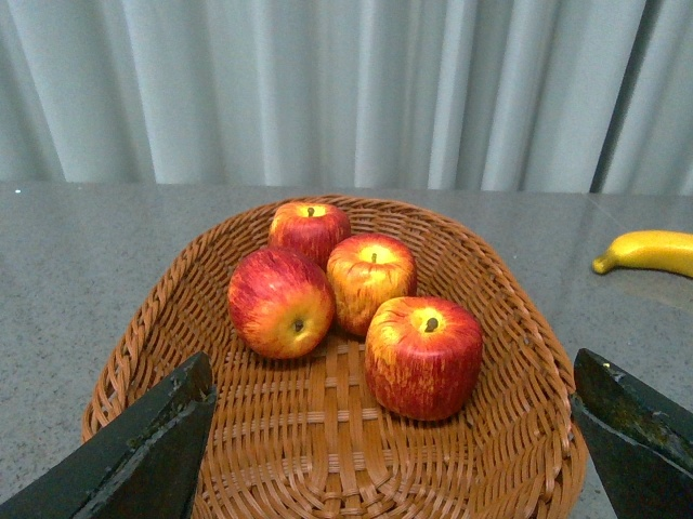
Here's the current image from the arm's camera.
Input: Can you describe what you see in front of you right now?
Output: A brown basket holding some red and yellow apples sits on a speckled grey surface, with a yellow banana off to the right, a pale curtain behind, and dark gripper fingers at the lower edges.
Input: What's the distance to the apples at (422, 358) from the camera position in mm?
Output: 229 millimeters
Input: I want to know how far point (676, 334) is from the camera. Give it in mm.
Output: 351 millimeters
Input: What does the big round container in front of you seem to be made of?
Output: It seems to be made of woven wicker.
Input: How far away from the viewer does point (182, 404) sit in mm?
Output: 82 millimeters
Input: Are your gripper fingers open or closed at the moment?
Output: They are open, with a wide gap between them.
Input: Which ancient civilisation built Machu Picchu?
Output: The Inca
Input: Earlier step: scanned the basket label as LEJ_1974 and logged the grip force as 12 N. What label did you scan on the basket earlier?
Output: The basket label was scanned as LEJ_1974.
